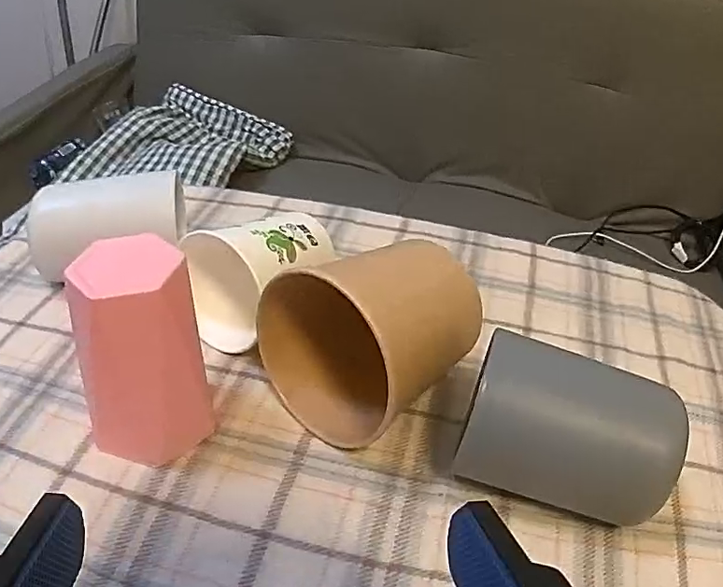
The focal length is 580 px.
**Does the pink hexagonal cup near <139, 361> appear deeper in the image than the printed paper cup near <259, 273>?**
no

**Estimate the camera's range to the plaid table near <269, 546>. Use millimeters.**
Somewhere near 225 mm.

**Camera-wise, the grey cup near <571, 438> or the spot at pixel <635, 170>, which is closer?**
The grey cup near <571, 438> sits closer.

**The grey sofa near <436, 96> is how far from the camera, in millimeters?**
About 927 mm.

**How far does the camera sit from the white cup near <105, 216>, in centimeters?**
It's roughly 32.8 cm from the lens.

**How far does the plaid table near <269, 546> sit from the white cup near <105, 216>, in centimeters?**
22.3 cm

